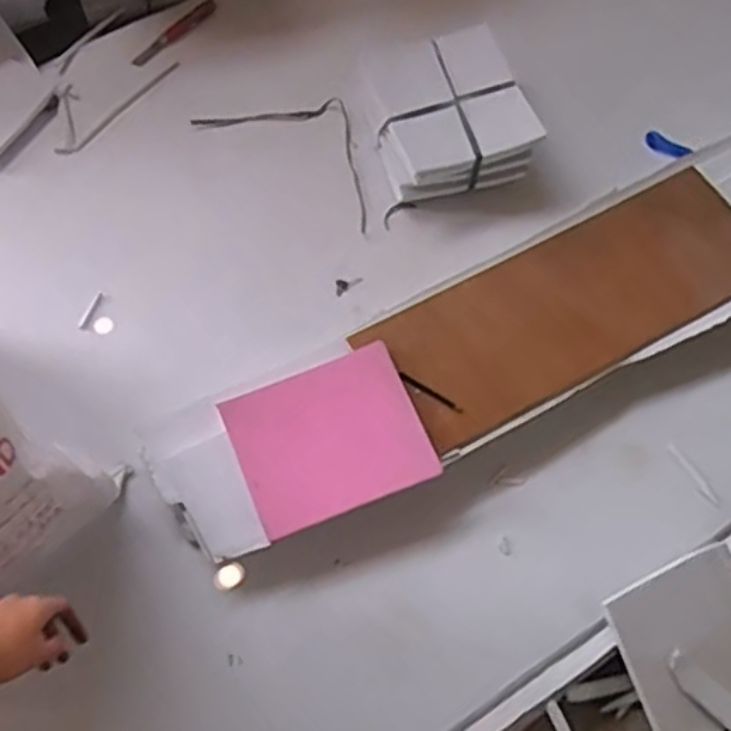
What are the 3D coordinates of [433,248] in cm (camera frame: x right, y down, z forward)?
(11.2, -19.8, 138.5)

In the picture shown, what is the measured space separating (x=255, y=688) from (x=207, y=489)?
276mm

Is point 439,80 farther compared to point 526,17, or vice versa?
point 526,17

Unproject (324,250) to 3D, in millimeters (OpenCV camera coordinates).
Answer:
(-72, -196, 1385)

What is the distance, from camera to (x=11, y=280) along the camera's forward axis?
1.242 meters

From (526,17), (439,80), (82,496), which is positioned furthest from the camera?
(526,17)

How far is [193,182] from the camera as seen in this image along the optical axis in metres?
1.407

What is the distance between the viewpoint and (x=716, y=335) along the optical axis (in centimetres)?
135.8

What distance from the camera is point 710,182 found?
4.835ft

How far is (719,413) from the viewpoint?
1.326 meters

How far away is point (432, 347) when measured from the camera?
129.7 cm

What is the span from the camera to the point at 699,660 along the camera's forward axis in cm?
123.6

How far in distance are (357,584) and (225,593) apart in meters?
0.190

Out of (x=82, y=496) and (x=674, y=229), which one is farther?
(x=674, y=229)

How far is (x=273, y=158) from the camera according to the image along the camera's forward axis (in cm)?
144.0

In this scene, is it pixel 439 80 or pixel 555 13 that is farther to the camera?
pixel 555 13

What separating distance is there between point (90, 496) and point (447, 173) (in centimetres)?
78.9

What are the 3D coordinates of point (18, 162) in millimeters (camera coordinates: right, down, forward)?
(-611, -358, 1368)

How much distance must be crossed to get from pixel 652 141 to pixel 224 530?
40.98 inches

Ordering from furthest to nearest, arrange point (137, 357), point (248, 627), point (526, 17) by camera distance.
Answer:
point (526, 17) → point (137, 357) → point (248, 627)

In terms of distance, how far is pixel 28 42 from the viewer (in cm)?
152.1

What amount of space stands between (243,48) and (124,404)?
2.414 feet

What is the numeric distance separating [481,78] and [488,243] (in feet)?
1.045
